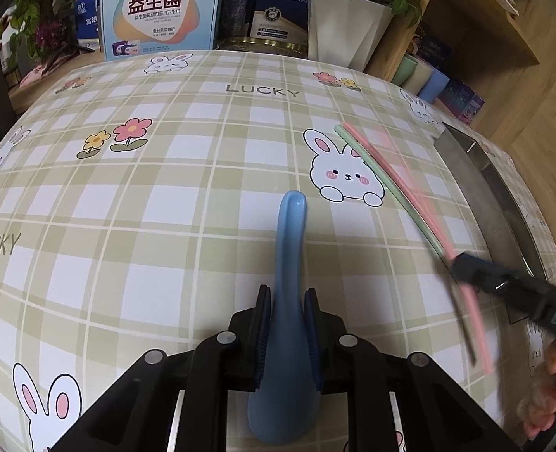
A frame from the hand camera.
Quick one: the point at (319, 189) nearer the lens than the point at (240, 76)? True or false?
true
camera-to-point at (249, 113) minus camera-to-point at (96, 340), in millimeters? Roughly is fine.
131
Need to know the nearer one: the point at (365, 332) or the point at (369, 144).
point at (365, 332)
